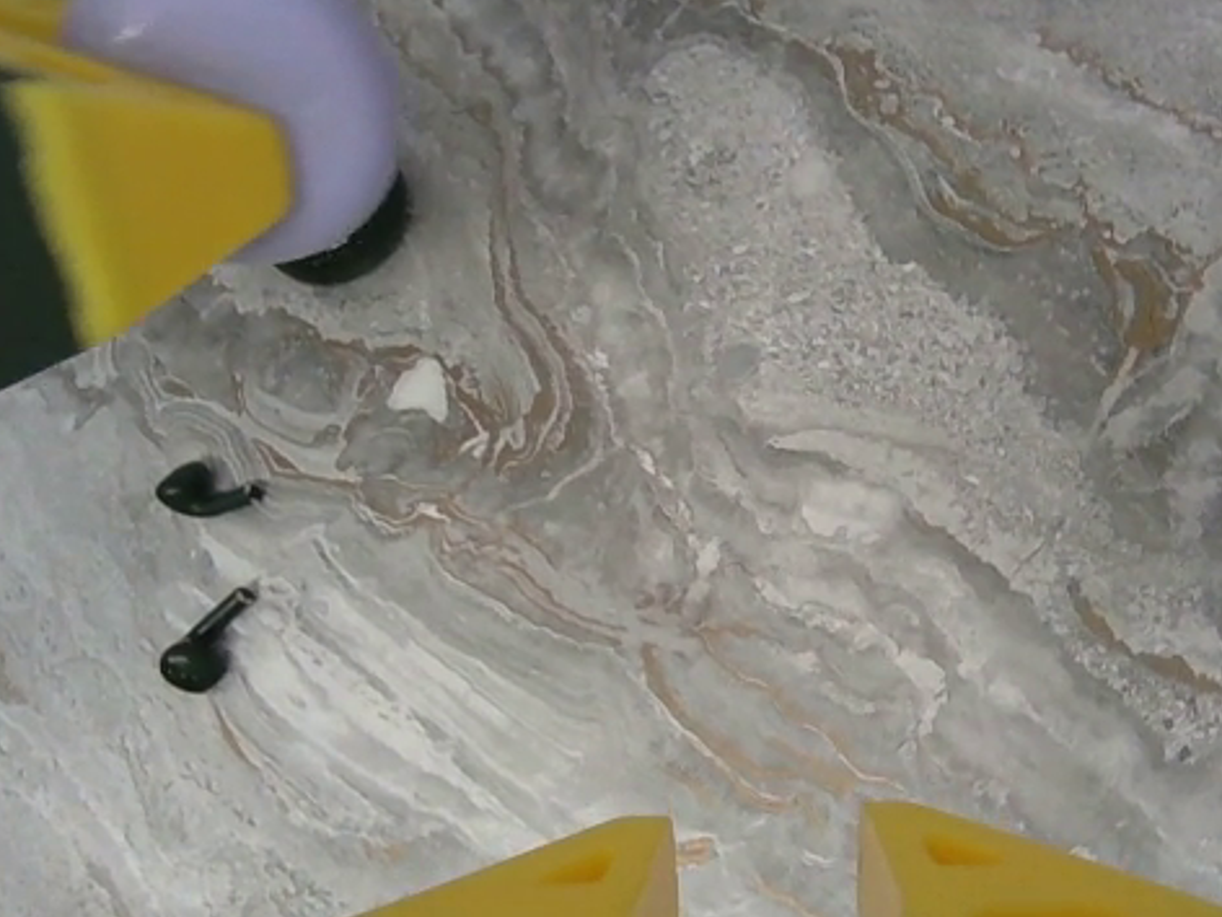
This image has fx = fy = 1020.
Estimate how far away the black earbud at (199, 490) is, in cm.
32.0
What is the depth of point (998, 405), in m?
0.243
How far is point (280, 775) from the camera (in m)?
0.278
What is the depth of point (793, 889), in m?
0.230
